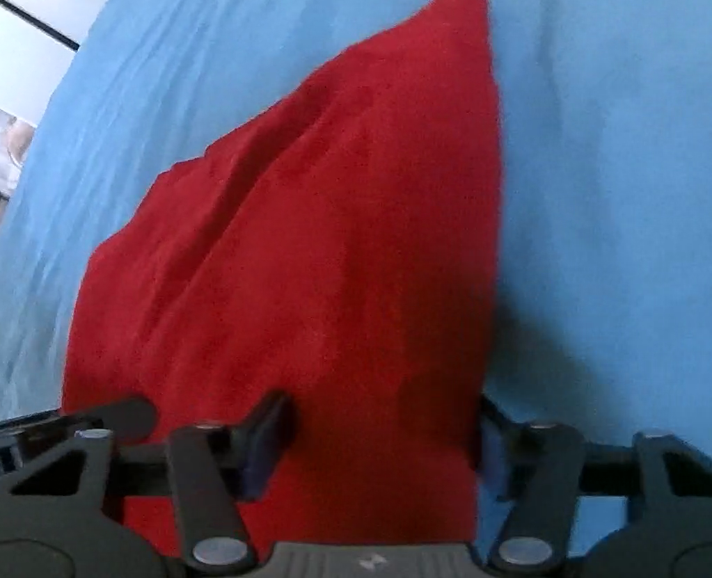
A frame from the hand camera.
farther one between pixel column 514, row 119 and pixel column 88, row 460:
pixel column 514, row 119
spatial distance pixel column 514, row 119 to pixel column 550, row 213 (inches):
1.8
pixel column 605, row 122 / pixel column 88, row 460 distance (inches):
7.1
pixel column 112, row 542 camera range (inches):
2.2
